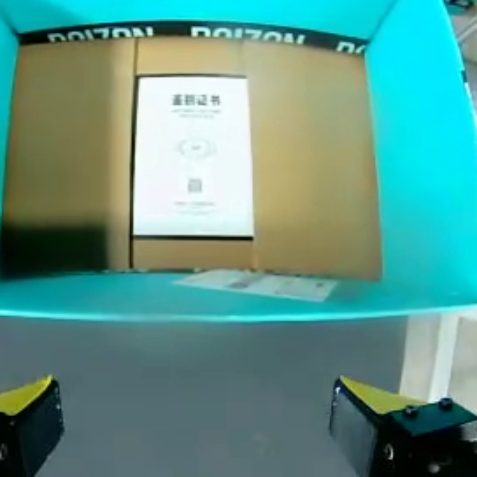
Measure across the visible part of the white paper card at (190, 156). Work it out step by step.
Real size: about 11.2 cm
Edge pixels: (134, 156), (249, 156)
Size in pixels = 249 - 134 = 115 px
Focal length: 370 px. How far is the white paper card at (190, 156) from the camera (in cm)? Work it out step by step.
Depth = focal length * real size / size in pixels = 370 * 11.2 / 115 = 36.0 cm
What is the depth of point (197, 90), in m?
0.342
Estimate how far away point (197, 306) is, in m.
0.211
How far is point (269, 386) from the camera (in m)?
0.351
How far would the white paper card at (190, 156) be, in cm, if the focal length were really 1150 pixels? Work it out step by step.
Depth = focal length * real size / size in pixels = 1150 * 11.2 / 115 = 112.0 cm
